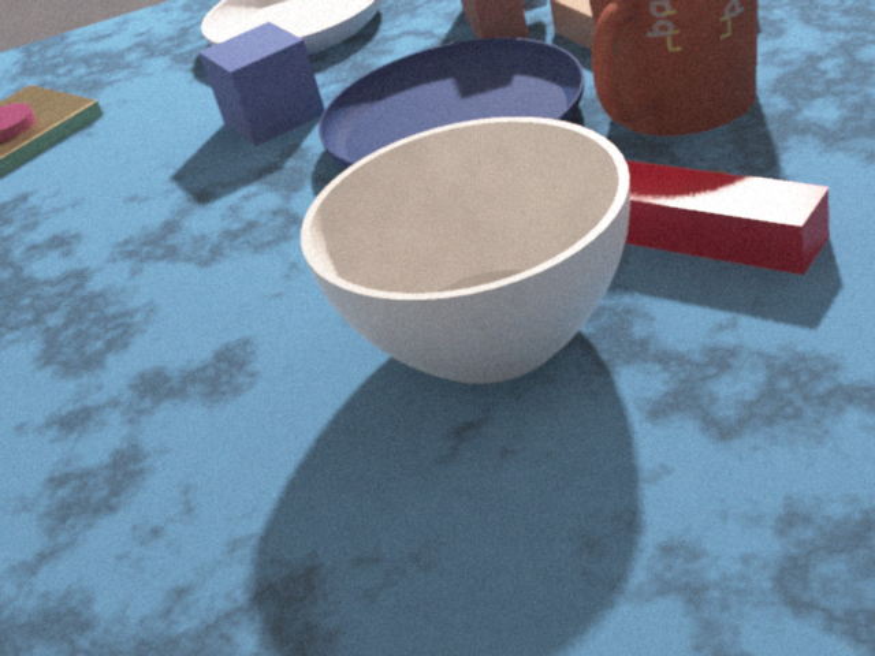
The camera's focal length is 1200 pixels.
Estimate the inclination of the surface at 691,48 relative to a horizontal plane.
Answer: 86 deg
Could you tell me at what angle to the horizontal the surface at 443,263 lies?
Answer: 52 deg
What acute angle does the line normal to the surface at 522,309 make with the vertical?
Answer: 79 deg
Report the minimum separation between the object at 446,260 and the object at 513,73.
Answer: 61 millimetres
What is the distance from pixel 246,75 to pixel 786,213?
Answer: 292 millimetres
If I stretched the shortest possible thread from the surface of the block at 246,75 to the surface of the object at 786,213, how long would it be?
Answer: 180 millimetres
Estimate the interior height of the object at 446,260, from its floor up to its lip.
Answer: 53 millimetres
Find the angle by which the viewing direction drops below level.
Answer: 36 deg
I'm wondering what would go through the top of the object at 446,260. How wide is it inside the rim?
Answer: 108 millimetres
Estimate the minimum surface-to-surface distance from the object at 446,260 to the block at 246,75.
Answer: 174 millimetres
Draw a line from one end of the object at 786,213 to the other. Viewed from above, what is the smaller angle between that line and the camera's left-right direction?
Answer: 35 deg
